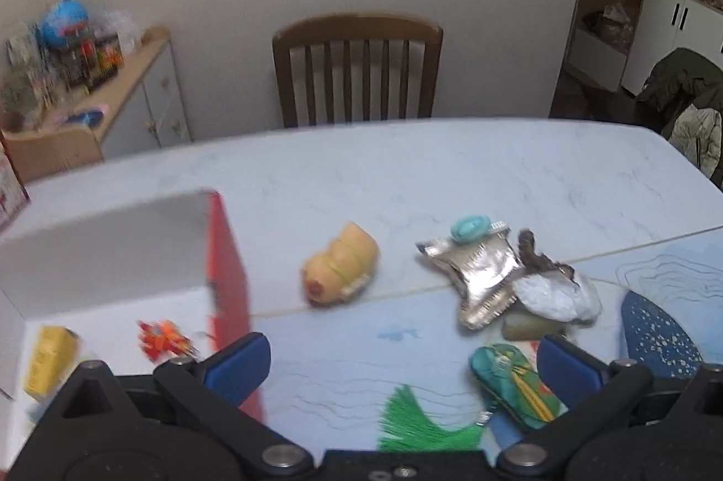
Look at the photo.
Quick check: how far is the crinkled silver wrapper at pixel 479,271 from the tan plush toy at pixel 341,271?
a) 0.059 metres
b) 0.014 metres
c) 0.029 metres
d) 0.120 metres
d
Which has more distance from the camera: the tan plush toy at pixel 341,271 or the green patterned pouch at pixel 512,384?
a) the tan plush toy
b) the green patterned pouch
a
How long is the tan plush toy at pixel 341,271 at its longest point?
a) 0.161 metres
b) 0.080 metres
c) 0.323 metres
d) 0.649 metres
b
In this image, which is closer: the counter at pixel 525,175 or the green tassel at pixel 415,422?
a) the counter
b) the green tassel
b
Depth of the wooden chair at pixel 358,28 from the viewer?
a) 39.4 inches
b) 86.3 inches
a
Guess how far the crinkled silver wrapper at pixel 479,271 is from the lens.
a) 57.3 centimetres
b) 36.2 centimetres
b
